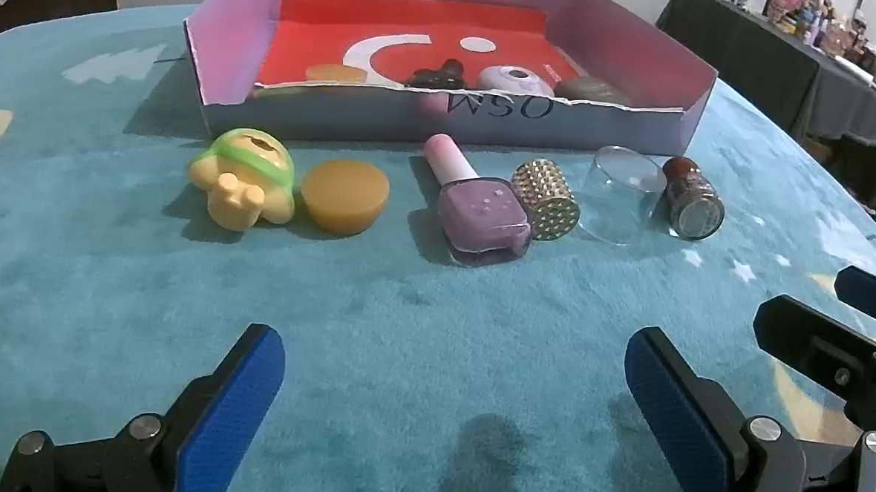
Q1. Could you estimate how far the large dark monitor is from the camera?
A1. large dark monitor not found

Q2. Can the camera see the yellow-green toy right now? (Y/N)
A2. Y

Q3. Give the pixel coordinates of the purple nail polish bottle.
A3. [479, 214]

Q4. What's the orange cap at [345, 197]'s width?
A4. 36 millimeters

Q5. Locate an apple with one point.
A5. no apple in view

